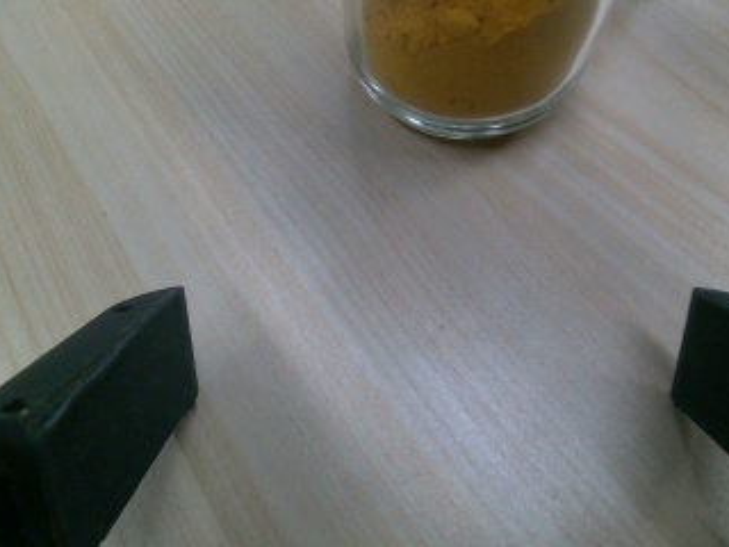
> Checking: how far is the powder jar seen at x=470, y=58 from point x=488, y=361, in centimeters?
8.7cm
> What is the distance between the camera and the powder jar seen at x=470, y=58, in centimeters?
14.0cm
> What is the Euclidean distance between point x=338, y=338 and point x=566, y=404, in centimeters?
6.6cm
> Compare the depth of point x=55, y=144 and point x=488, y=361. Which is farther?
point x=55, y=144
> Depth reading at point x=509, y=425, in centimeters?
13.1cm
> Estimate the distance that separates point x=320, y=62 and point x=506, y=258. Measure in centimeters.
10.5cm
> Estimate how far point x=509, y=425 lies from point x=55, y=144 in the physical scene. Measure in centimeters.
17.7cm
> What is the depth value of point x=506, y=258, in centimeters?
15.1cm
